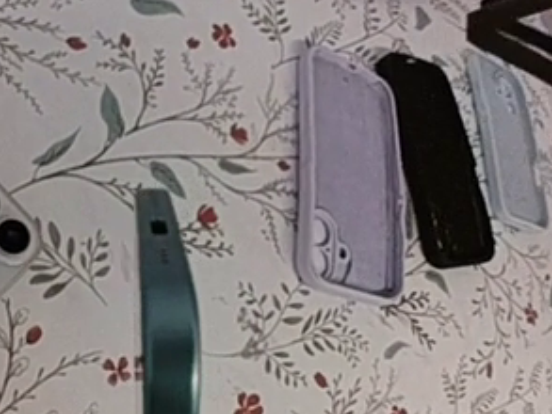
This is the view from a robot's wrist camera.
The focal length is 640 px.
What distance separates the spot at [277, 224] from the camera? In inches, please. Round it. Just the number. 13
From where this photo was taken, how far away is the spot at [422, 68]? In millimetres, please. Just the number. 453
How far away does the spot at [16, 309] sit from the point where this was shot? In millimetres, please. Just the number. 235
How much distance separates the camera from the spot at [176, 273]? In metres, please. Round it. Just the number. 0.09
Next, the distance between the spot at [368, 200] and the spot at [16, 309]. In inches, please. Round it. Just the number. 9
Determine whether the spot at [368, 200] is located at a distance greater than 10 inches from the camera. Yes.
